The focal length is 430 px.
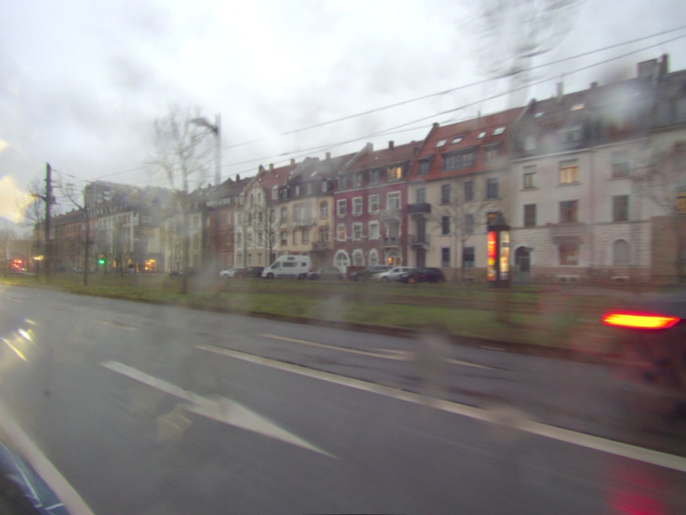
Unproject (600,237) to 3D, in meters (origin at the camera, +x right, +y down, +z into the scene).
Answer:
(21.36, -1.56, 34.73)

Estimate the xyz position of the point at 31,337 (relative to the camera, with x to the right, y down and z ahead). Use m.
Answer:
(-6.79, 1.69, 9.60)

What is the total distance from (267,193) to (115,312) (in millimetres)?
56206

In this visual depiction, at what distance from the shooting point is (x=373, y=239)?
5236 cm

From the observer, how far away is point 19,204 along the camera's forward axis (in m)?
35.0

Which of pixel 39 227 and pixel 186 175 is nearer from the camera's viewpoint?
pixel 186 175

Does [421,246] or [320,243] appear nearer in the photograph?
[421,246]

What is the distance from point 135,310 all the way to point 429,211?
3634 cm

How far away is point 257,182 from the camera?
76621 mm

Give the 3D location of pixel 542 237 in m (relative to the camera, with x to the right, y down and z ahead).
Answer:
(18.13, -1.72, 38.16)

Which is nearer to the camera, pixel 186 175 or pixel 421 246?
pixel 186 175

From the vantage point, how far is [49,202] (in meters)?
31.2

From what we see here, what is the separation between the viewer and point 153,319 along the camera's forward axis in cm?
1232

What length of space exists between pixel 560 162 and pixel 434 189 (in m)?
12.9

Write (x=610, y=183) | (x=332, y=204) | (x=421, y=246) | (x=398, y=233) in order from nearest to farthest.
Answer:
(x=610, y=183)
(x=421, y=246)
(x=398, y=233)
(x=332, y=204)

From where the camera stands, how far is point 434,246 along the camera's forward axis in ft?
151

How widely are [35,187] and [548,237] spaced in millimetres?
43728

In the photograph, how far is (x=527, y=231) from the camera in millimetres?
39123

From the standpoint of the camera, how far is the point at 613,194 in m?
34.1

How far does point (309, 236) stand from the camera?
5904 centimetres

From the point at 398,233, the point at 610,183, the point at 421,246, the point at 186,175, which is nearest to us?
the point at 186,175

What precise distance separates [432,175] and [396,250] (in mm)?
9191

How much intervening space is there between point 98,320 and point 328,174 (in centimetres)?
5208
